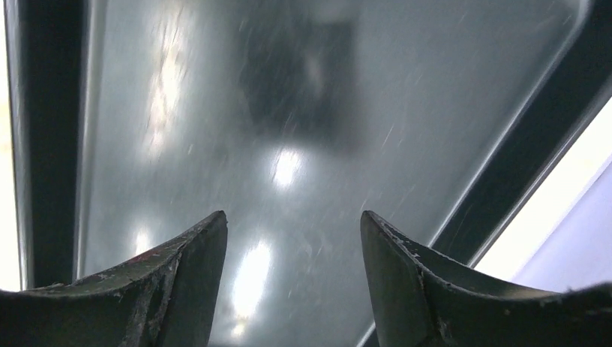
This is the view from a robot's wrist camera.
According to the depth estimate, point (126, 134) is 0.157 metres from the camera.
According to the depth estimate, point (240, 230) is 0.192 metres from the camera.
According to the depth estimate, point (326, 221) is 0.195 metres from the camera.
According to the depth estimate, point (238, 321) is 0.232 metres from the camera.
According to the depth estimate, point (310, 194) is 0.184 metres from the camera.
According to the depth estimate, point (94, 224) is 0.181 metres from the camera.
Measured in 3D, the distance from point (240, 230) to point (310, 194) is 0.047 metres.
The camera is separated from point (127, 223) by 0.182 metres.
